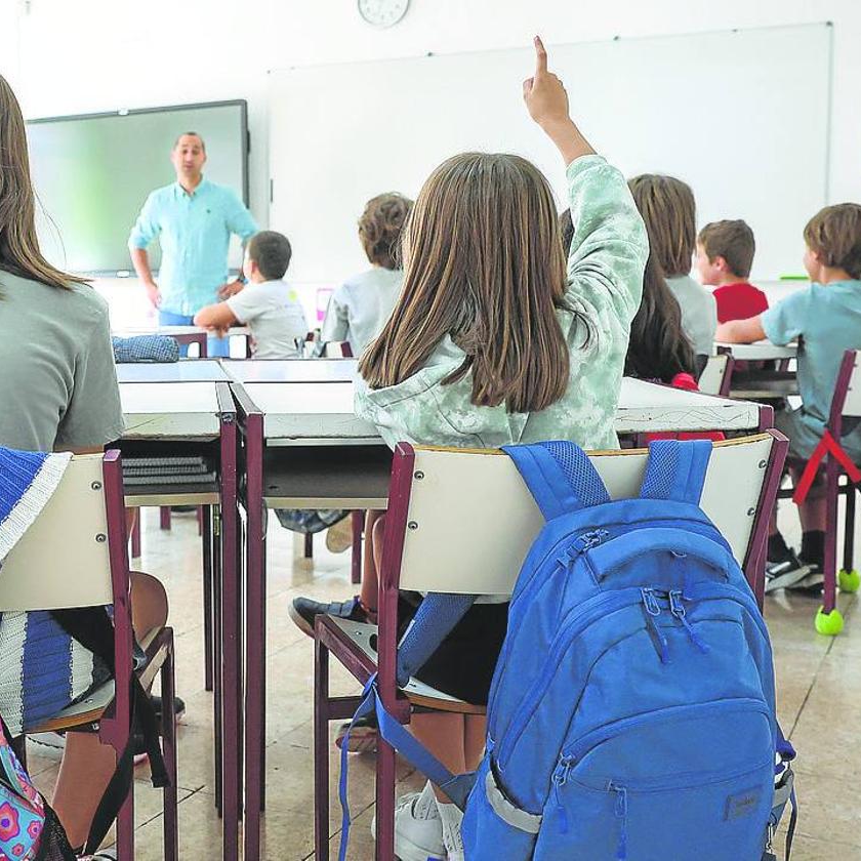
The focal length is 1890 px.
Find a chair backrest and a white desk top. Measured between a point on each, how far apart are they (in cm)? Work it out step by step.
Chair backrest: pixel (29, 567), depth ≈ 214.0 cm
White desk top: pixel (343, 426), depth ≈ 250.3 cm
Offset in the image plane ≈ 40.4 cm
Depth offset = 250.3 - 214.0 = 36.3 cm
Distance = √(offset in the image plane² + depth offset²) = √(40.4² + 36.3²) = 54.3 cm
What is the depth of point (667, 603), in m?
2.049
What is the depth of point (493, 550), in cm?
217.2
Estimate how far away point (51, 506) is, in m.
2.116
